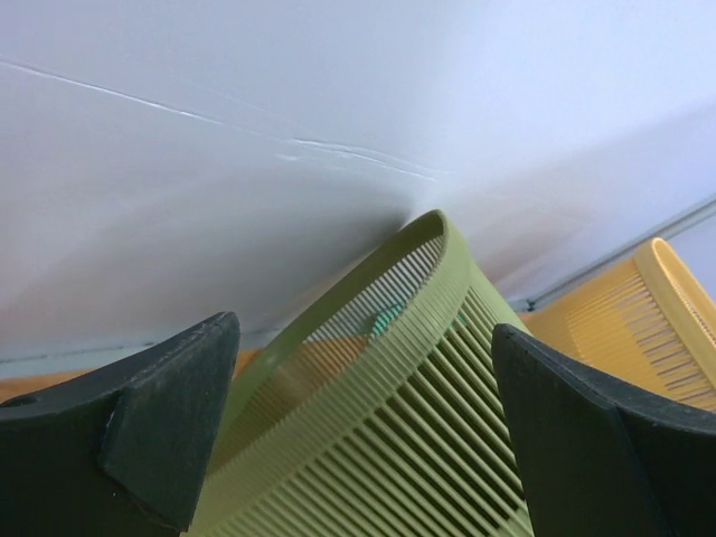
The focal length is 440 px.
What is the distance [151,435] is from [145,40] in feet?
0.448

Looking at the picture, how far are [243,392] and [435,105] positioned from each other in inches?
11.60

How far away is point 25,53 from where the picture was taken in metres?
0.141

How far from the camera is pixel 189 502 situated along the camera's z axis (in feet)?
0.364

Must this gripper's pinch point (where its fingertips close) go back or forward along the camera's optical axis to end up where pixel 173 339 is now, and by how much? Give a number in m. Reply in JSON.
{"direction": "back", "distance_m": 0.034}

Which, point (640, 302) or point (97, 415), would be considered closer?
point (97, 415)

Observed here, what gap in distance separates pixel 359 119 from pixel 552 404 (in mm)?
184

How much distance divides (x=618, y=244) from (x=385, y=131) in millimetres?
788

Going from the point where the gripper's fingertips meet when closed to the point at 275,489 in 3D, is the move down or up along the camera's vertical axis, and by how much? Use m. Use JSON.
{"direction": "down", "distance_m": 0.066}

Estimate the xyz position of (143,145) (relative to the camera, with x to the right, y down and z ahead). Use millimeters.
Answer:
(-98, -56, 192)

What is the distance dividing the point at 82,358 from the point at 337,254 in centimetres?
20.8

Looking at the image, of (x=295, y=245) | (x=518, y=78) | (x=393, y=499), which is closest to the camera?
(x=393, y=499)

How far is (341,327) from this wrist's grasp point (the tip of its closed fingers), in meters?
0.328

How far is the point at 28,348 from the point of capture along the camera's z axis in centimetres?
29.0

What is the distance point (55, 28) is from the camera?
13.8cm

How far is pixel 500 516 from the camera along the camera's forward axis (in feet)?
0.638

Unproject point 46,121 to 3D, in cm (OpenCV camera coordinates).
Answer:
(-12.0, -5.7, 16.3)

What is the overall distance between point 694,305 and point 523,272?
241 mm

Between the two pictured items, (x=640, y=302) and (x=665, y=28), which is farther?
(x=640, y=302)

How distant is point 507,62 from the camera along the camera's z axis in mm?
248

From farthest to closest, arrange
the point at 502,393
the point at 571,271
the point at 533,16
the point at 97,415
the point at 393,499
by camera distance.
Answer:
1. the point at 571,271
2. the point at 533,16
3. the point at 393,499
4. the point at 502,393
5. the point at 97,415

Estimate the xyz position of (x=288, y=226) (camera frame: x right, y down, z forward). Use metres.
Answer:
(-0.053, -0.031, 0.299)

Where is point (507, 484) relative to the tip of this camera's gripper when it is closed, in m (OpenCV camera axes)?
(0.065, 0.078, 0.047)

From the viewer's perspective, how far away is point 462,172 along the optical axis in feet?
1.112

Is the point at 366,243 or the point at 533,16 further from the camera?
the point at 366,243

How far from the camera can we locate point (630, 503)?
70 millimetres

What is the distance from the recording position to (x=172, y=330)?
1.184 ft
